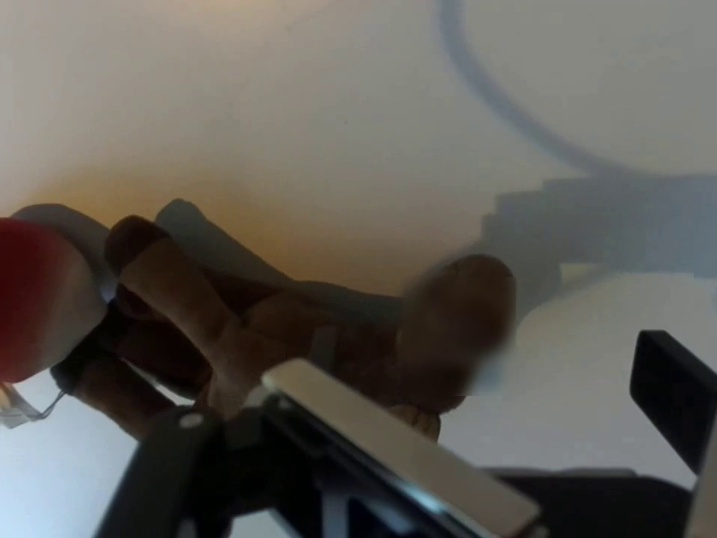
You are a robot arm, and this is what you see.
Depth of the point at (145,253) from the viewer? Reply in plain English.
10.3 inches from the camera.

Judging by depth only, is the point at (435,365) nearer to the viewer than the point at (125,146)?
yes

I'd like the distance from the camera to the point at (624,45). Reply in plain English.
Estimated at 7.6 inches.

what is distance of the point at (462,423) to the camera
Reply in plain English.
The point at (462,423) sits about 12.3 inches away.

Does the point at (403,370) sit beyond the 6 inches mark from the camera?
yes

distance camera the point at (534,270)
Reply in plain English.
That's 9.8 inches.

Let me check the distance from the point at (125,146) to the point at (534,270). Reply in plain English.
Close to 7.8 inches.

